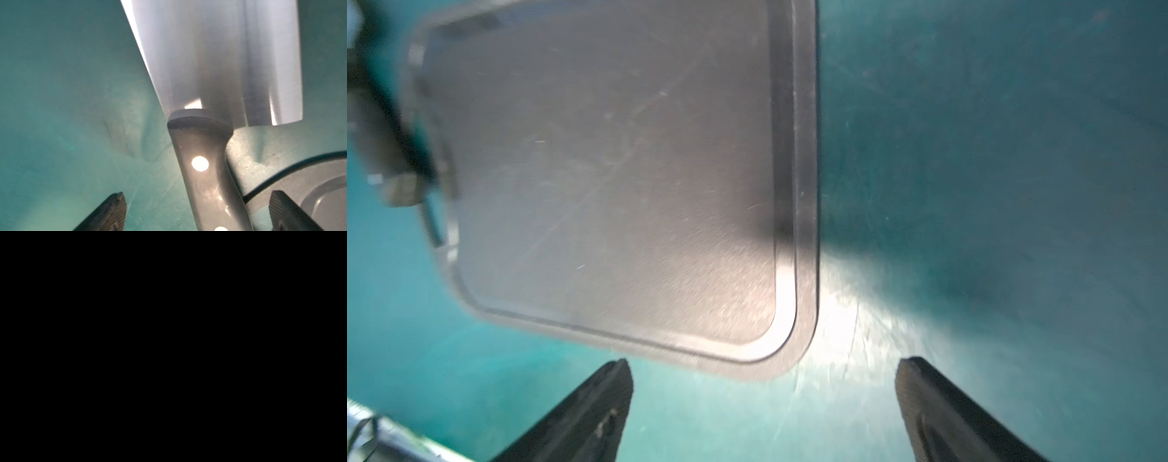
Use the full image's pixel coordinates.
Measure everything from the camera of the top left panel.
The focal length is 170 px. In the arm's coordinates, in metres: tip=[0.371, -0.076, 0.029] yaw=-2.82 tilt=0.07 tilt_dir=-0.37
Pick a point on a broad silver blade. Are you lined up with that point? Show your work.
Broad silver blade: at (208, 21)
Where the gripper would land: (198, 192)
Error right in the picture: about 0.004 m
Error up in the picture: about 0.081 m
Picture right, in the arm's axes = (cos(yaw), sin(yaw)) = (cos(-2.82), sin(-2.82)) = (-0.949, -0.316)
Picture up, in the arm's axes = (-sin(yaw), cos(yaw)) = (0.316, -0.949)
Move = error right * picture right + error up * picture up = 0.004 * (-0.949, -0.316) + 0.081 * (0.316, -0.949) = (0.022, -0.078) m
Goal = tip + move = (0.371, -0.076) + (0.022, -0.078) = (0.393, -0.154) m
Length of the move = sqrt(0.022^2 + (-0.078)^2) = 0.081 m
Lined up (within 0.02 m)? 0.081 >= 0.02, so no
